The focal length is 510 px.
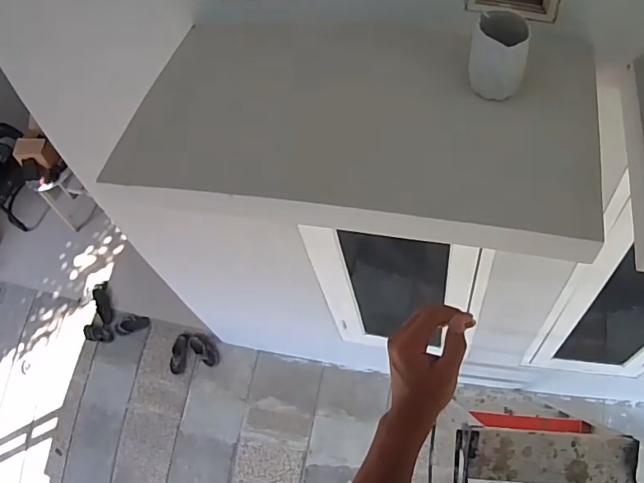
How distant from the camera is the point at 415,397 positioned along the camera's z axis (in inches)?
19.06

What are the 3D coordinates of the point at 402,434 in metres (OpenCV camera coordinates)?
(0.076, 0.197, 0.489)

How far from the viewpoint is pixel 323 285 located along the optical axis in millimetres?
1898

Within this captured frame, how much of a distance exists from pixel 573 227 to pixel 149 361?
2.714 m

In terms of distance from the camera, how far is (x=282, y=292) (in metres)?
2.051

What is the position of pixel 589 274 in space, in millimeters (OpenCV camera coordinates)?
(831, 100, 1428)

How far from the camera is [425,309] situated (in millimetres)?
483

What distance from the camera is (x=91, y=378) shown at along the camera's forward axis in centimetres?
283.3

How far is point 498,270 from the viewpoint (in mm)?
1467

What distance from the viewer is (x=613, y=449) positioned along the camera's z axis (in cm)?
63.1

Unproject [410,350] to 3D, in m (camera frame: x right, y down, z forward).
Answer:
(0.085, 0.107, 0.483)

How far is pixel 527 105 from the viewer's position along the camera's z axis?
698 mm

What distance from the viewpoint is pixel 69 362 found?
9.421 ft
